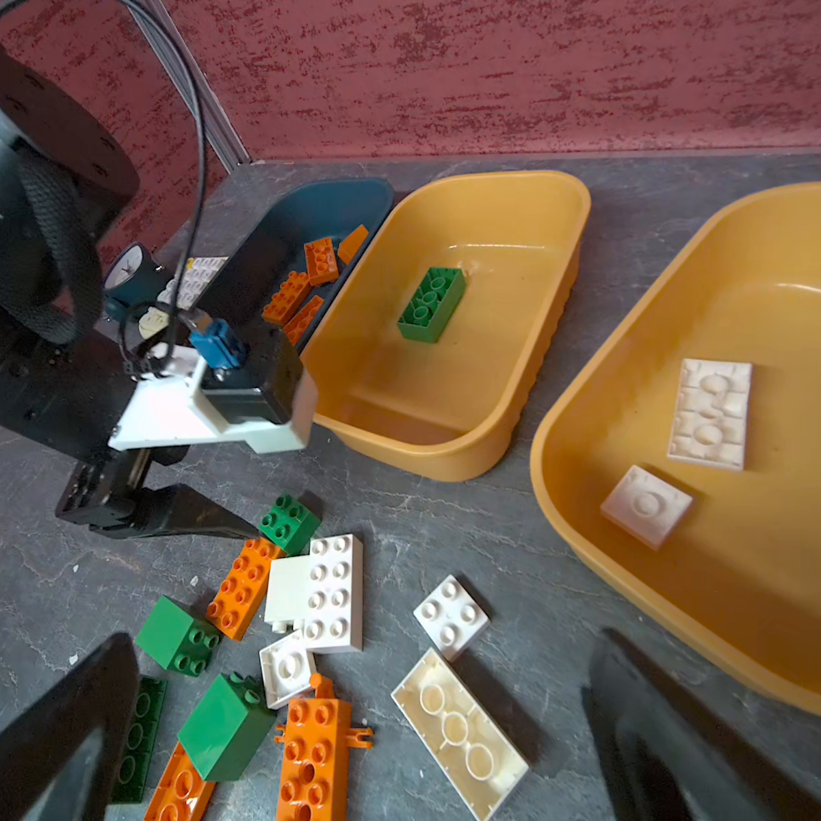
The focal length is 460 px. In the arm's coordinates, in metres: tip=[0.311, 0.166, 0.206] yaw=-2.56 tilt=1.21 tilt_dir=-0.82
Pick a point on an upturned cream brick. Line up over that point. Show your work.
Upturned cream brick: at (459, 733)
Spot straight below the gripper: (497, 756)
Gap right in the image ≈ -0.016 m
Gap up in the image ≈ 0.010 m
Image right, in the arm's axes = (cos(yaw), sin(yaw)) = (cos(-2.56), sin(-2.56)) = (-0.836, -0.549)
Image up, in the arm's axes = (-sin(yaw), cos(yaw)) = (0.549, -0.836)
Move = gap right × image right + gap up × image up = -0.016 × (-0.836, -0.549) + 0.010 × (0.549, -0.836) = (0.019, 0.000) m
Target = tip + move = (0.311, 0.166) + (0.019, 0.000) = (0.330, 0.166) m
Length of the move = √(0.019² + 0.000²) = 0.019 m
Lined up before moving (within 0.02 m)? 0.019 < 0.02, so yes
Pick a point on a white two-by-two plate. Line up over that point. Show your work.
White two-by-two plate: at (450, 616)
Spot straight below the gripper: (497, 756)
Gap right in the image ≈ -0.016 m
Gap up in the image ≈ 0.063 m
Image right, in the arm's axes = (cos(yaw), sin(yaw)) = (cos(-2.56), sin(-2.56)) = (-0.836, -0.549)
Image up, in the arm's axes = (-sin(yaw), cos(yaw)) = (0.549, -0.836)
Move = gap right × image right + gap up × image up = -0.016 × (-0.836, -0.549) + 0.063 × (0.549, -0.836) = (0.048, -0.044) m
Target = tip + move = (0.311, 0.166) + (0.048, -0.044) = (0.359, 0.122) m
Length of the move = √(0.048² + (-0.044)²) = 0.065 m
Lined up before moving (within 0.02 m)? 0.065 ≥ 0.02, so no
